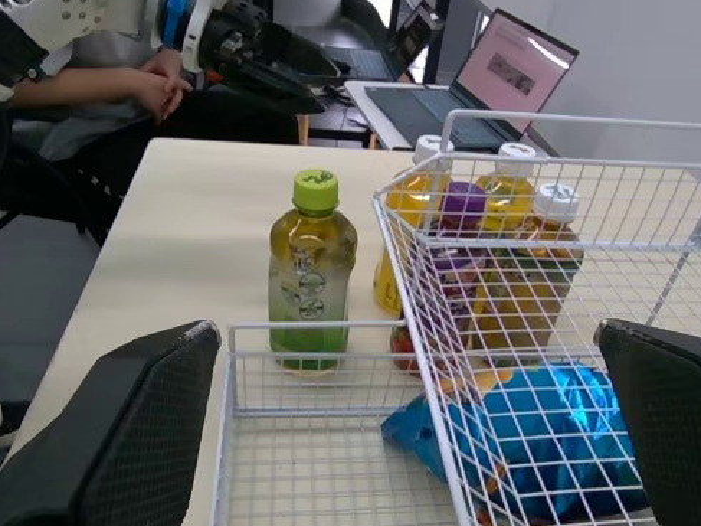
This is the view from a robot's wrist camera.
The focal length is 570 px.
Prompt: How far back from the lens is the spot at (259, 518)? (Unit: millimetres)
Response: 349 mm

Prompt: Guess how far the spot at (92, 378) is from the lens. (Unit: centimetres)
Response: 7.2 cm

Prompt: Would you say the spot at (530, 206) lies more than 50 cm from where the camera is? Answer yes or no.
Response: no

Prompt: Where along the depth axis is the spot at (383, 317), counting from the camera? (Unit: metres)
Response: 0.507 m

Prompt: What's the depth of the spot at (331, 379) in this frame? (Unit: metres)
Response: 0.444 m

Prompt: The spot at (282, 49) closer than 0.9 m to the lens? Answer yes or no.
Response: yes

